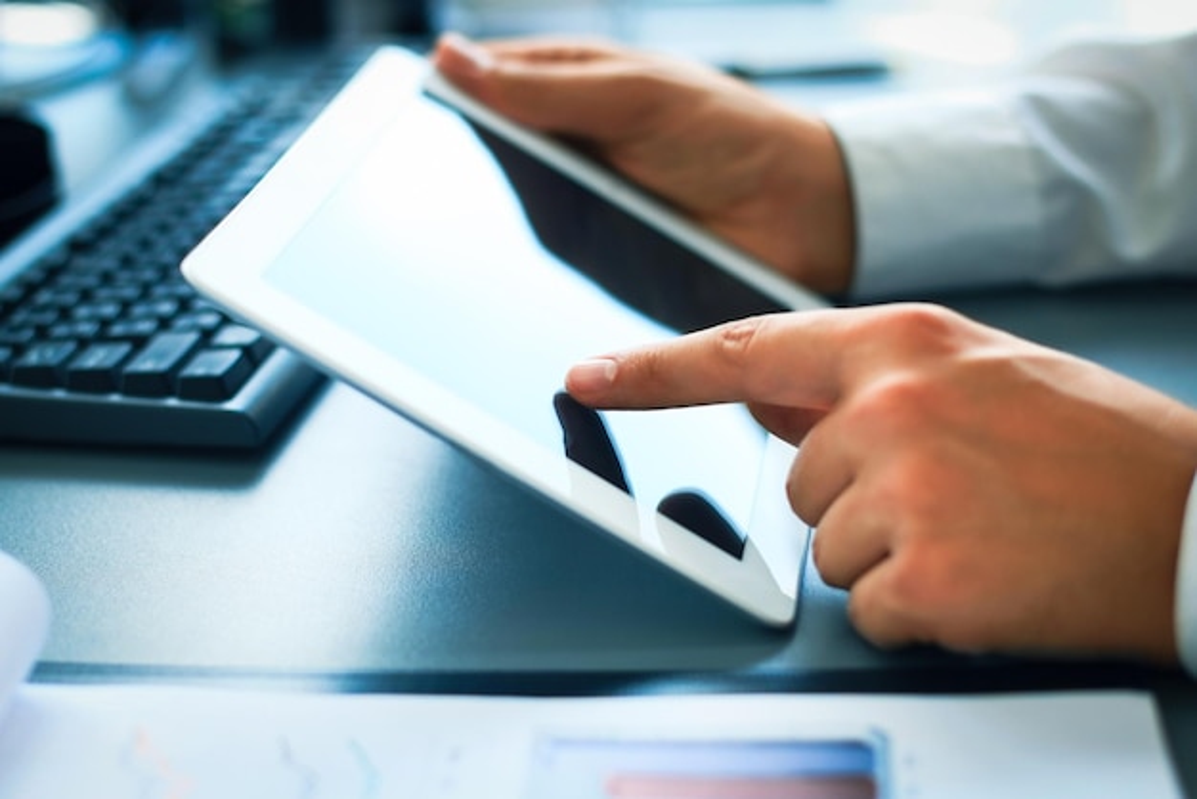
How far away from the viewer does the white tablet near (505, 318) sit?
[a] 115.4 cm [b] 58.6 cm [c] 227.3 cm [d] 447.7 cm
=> b
